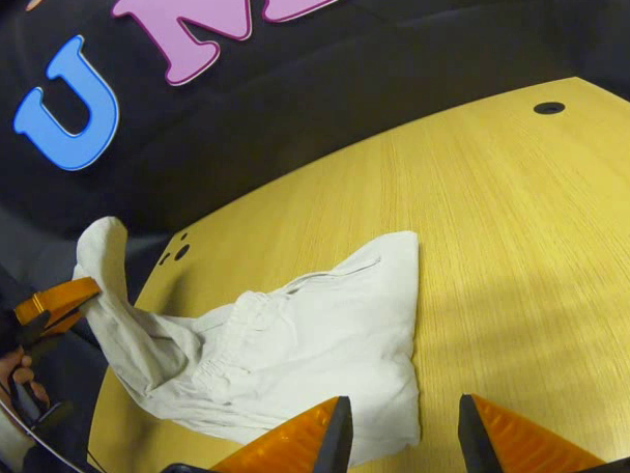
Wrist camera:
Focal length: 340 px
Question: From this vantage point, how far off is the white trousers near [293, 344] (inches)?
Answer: Approximately 12.7 in.

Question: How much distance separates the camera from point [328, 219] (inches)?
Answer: Estimated at 20.3 in.

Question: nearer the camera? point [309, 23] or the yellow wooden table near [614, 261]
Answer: Closer: the yellow wooden table near [614, 261]

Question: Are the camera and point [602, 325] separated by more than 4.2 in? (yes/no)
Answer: Yes

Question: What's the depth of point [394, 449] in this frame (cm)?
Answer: Somewhere near 19.8 cm.

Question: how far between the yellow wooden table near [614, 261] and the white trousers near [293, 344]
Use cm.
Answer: About 32.5 cm.

